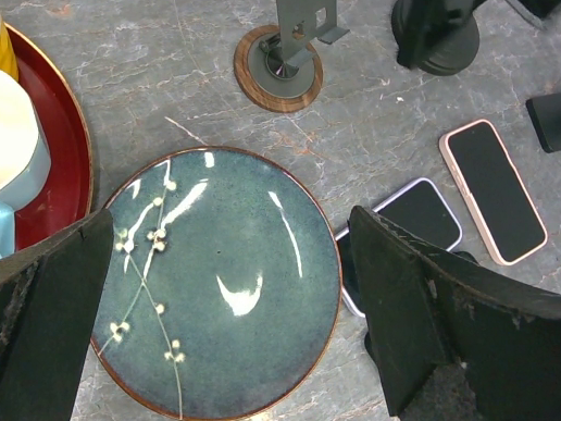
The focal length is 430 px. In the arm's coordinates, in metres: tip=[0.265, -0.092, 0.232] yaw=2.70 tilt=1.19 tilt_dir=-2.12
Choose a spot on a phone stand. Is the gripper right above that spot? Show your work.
Phone stand: pixel (294, 20)
Spot straight below the gripper: (163, 260)
Offset right in the image ~ 0.085 m
Offset up in the image ~ 0.182 m
Image right, in the arm's axes = (cos(yaw), sin(yaw)) = (cos(2.70), sin(2.70)) = (-0.904, 0.427)
Image up, in the arm's axes = (-sin(yaw), cos(yaw)) = (-0.427, -0.904)
Move = offset right * image right + offset up * image up = 0.085 * (-0.904, 0.427) + 0.182 * (-0.427, -0.904) = (-0.155, -0.128) m
Target = tip + move = (0.265, -0.092) + (-0.155, -0.128) = (0.110, -0.220) m
Length of the move = sqrt((-0.155)**2 + (-0.128)**2) = 0.201 m
Lined up (within 0.02 m)? 0.201 >= 0.02, so no
